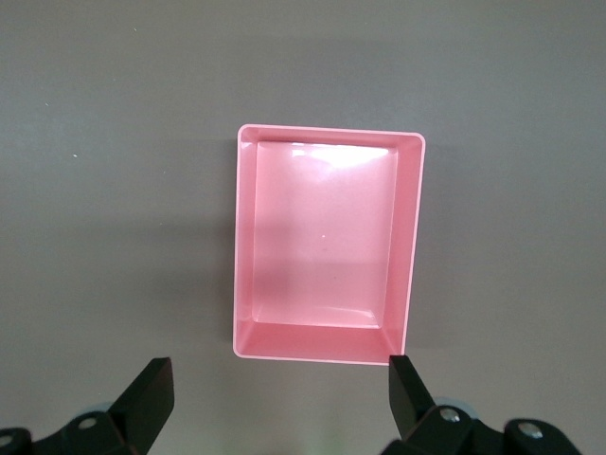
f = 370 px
the spot at pixel (x=357, y=112) depth: 55 centimeters
range to the spot at pixel (x=349, y=258): 59 centimeters
the spot at pixel (x=170, y=17) depth from viewpoint: 54 centimeters
real distance the spot at pixel (x=32, y=100) to the spot at pixel (x=357, y=112): 50 centimeters
